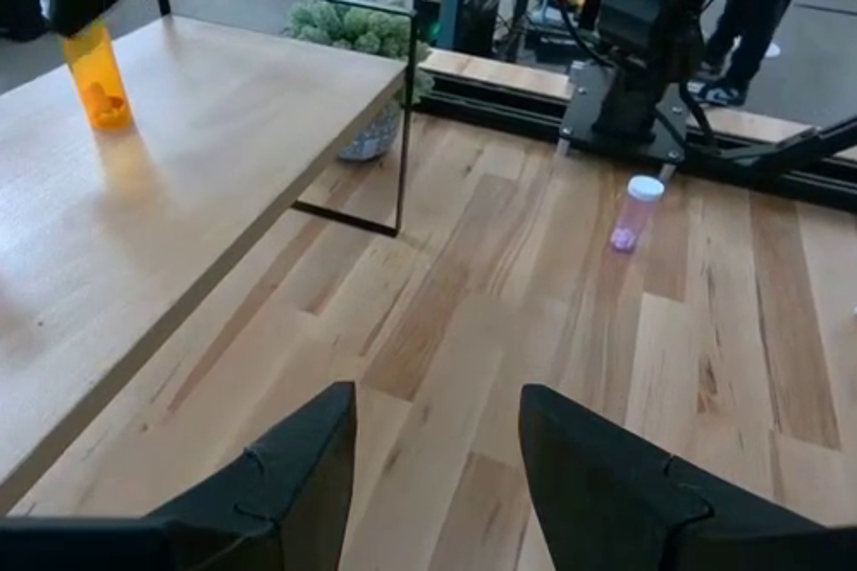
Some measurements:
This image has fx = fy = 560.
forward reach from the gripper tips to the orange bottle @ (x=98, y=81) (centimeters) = 21.4
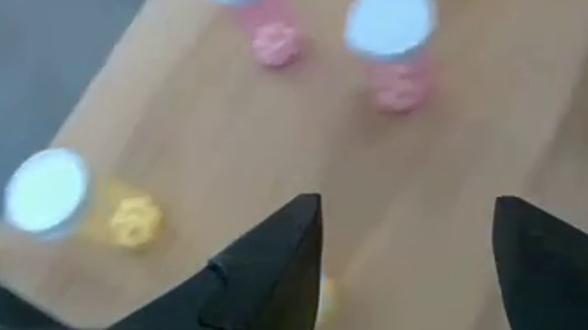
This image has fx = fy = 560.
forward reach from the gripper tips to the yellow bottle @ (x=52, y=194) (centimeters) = 5.6
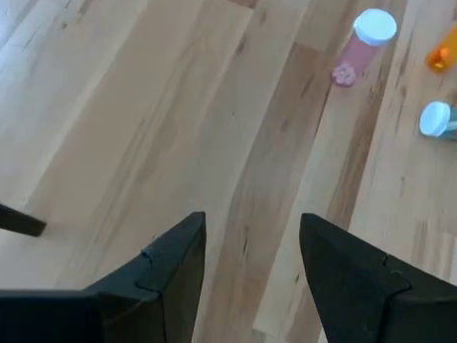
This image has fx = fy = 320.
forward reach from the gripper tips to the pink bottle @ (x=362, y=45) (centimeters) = 14.4
